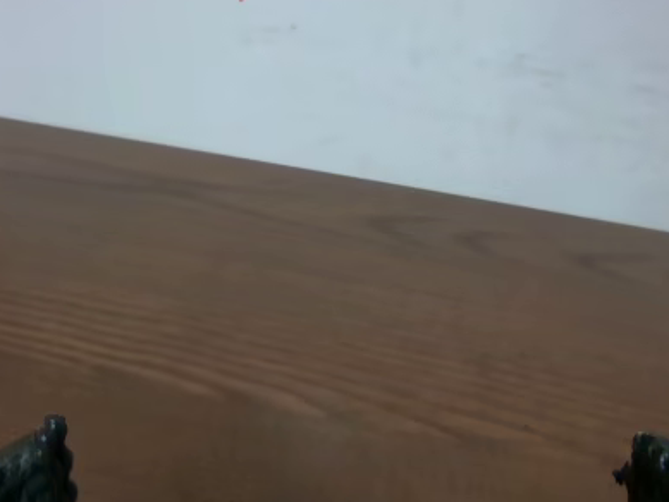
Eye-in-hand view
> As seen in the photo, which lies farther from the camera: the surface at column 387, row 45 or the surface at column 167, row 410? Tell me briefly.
The surface at column 387, row 45 is the more distant one.
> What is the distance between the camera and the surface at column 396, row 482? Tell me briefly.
Roughly 0.284 meters.
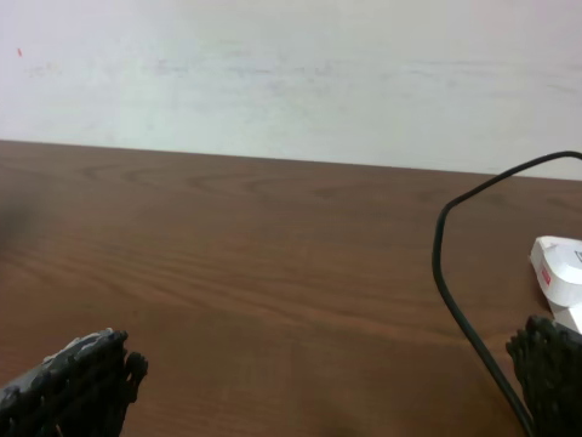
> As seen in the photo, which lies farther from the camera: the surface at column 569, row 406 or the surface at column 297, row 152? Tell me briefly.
The surface at column 297, row 152 is the more distant one.
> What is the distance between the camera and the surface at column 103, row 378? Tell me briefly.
Roughly 0.085 meters.
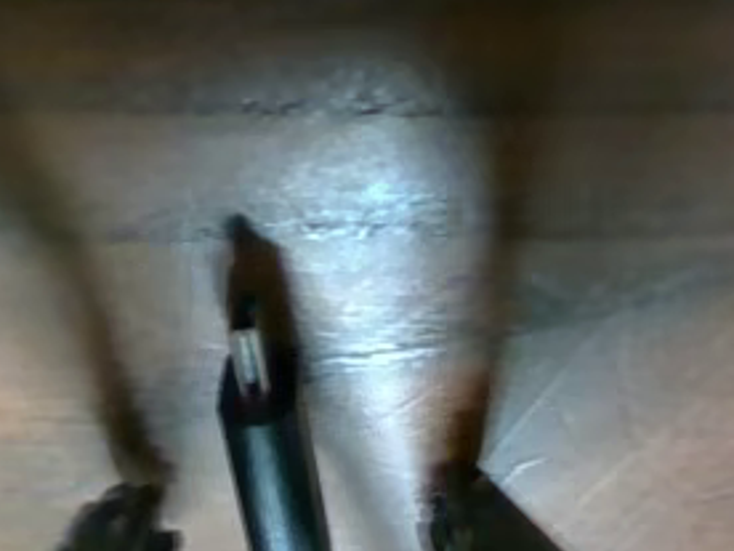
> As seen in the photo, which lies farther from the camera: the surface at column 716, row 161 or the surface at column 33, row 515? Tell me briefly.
The surface at column 33, row 515 is the more distant one.
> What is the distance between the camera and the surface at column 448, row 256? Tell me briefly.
Roughly 0.071 meters.
